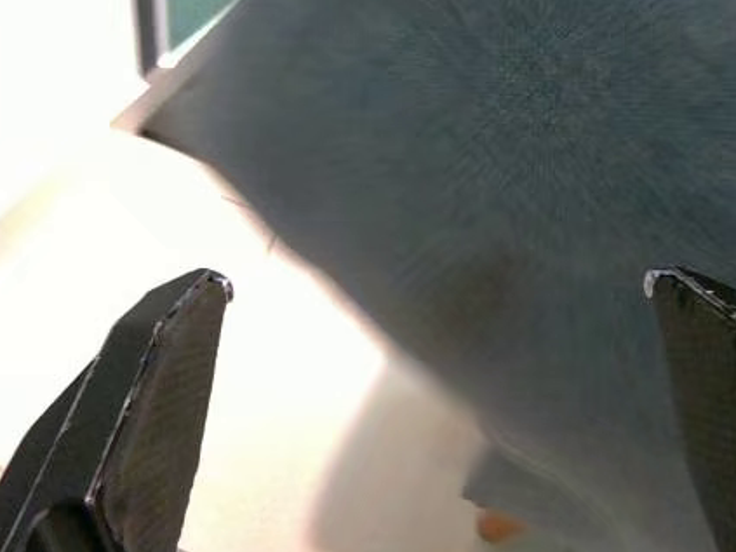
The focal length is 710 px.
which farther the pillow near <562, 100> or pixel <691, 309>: the pillow near <562, 100>
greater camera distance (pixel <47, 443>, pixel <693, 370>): pixel <693, 370>
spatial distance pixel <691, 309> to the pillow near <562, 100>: 4.5cm
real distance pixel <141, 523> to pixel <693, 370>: 7.1cm
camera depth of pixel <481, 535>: 87.5cm
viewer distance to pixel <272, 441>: 89.4cm
